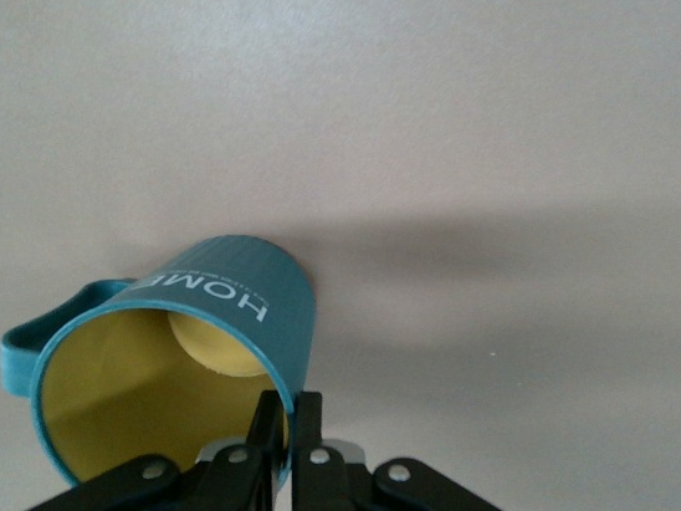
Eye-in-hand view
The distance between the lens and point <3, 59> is 20.7cm.
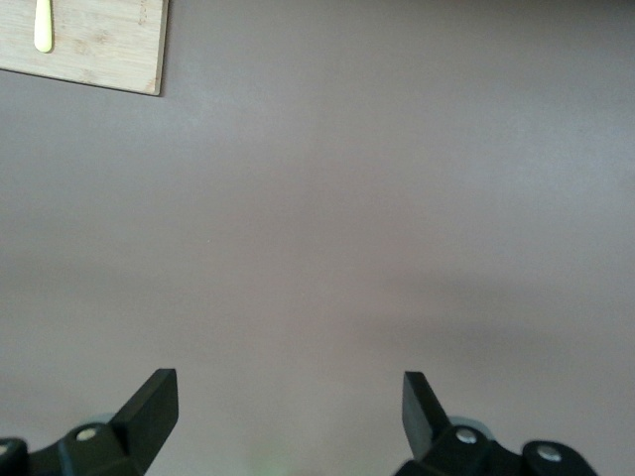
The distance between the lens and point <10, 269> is 61.6cm.
